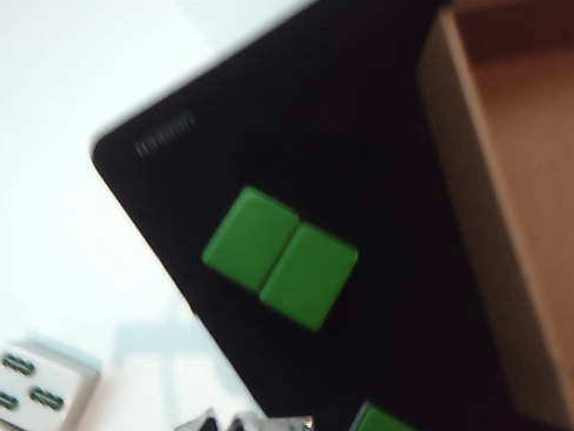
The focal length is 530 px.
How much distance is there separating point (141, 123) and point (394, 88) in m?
0.141

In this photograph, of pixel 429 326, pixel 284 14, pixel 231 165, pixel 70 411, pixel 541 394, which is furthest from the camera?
pixel 284 14

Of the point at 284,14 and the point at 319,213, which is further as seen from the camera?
the point at 284,14

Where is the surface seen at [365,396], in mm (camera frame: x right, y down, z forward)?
(38, 88, 256)

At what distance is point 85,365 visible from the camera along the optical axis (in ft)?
0.857

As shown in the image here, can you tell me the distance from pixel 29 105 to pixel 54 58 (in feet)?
0.103

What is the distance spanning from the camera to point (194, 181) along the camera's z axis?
284 millimetres

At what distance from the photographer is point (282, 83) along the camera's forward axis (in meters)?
0.297

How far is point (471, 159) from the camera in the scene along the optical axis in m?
0.238

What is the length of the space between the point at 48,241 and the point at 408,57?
8.68 inches

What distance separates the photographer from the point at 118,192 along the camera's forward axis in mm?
283

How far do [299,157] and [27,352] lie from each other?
0.541 feet

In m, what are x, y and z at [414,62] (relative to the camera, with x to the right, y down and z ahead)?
(0.071, -0.085, 0.299)

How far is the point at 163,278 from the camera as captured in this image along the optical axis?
0.274 metres

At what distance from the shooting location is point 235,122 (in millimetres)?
292

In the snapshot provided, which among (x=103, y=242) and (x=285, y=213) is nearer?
(x=285, y=213)

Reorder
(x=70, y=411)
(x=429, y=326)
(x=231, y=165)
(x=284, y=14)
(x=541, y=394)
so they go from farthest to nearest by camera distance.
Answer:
(x=284, y=14) → (x=231, y=165) → (x=429, y=326) → (x=70, y=411) → (x=541, y=394)

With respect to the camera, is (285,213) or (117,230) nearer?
(285,213)

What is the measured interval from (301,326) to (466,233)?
95mm

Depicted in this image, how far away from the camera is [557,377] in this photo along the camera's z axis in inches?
7.85

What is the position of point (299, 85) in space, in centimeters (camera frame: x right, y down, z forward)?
(0.7, -7.2, 29.7)

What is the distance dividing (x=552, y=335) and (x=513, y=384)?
0.184 feet

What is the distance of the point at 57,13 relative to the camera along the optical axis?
31.5 centimetres
